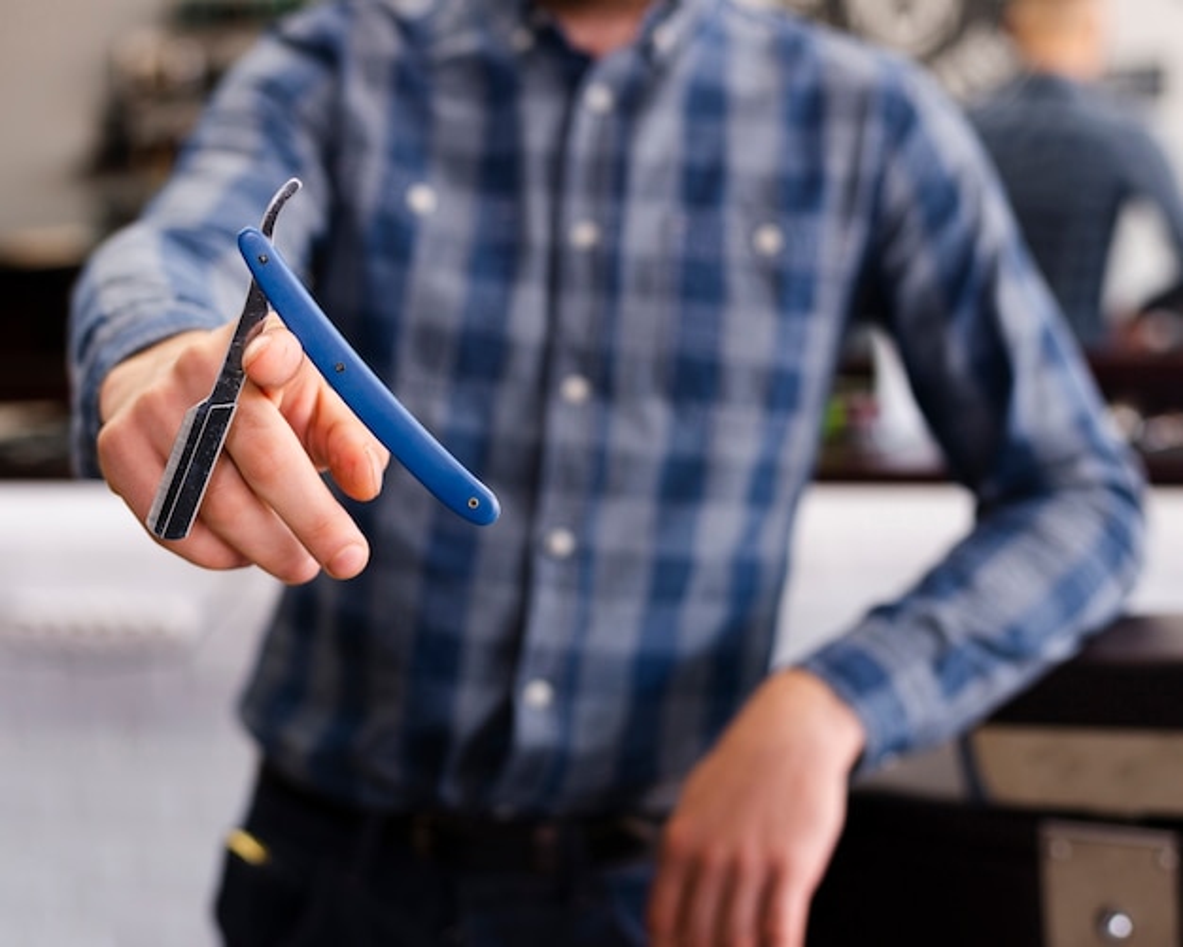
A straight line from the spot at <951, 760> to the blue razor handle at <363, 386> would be 0.63 metres long.
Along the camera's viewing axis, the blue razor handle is 0.79 metres out.
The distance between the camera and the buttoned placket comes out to 1.37 metres.
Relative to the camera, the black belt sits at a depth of 1.35 metres.
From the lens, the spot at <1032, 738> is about 1.27 metres away.
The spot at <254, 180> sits 1.29 metres from the camera.
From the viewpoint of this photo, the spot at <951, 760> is 1.31 metres away.
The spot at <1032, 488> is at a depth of 1.35 metres.
